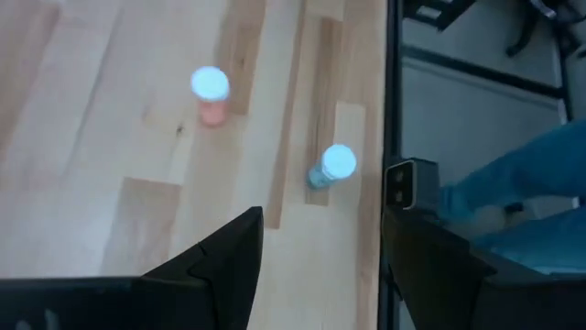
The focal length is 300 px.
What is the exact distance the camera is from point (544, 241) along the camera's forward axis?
691 mm

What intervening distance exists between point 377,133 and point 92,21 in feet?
0.966

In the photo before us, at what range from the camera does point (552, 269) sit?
695 mm

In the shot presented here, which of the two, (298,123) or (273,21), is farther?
(273,21)

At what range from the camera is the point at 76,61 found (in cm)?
25.9

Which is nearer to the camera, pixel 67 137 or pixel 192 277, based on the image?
pixel 192 277

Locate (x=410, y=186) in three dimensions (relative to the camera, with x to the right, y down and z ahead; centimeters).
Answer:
(9.7, 1.5, 25.0)

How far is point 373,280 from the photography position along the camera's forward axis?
10.77 inches

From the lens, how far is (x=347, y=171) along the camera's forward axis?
22.6cm

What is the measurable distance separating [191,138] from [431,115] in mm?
1330

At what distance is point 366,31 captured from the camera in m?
0.343

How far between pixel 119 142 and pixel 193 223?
0.094 meters

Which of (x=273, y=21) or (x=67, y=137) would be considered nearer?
(x=67, y=137)

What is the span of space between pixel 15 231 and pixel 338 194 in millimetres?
260

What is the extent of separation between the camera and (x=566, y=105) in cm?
159.0

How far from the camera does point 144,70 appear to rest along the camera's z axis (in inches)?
10.69

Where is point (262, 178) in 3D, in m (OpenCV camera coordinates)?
(-0.031, 0.009, 0.273)

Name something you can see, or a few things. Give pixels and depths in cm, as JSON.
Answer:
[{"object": "blue bottle", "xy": [334, 165], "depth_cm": 22.5}]
